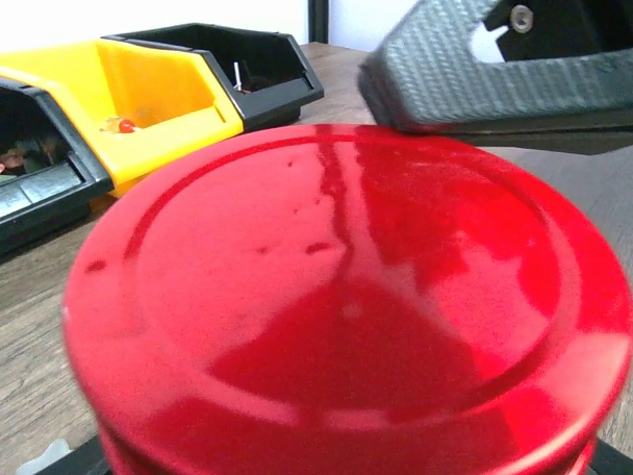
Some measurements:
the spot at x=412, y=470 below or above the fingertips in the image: below
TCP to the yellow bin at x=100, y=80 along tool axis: 35.3 cm
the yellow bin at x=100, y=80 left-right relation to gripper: left
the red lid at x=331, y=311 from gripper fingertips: 5.7 cm
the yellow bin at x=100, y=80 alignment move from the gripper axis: left 23.0 cm / up 5.9 cm
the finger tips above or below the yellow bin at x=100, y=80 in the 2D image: below
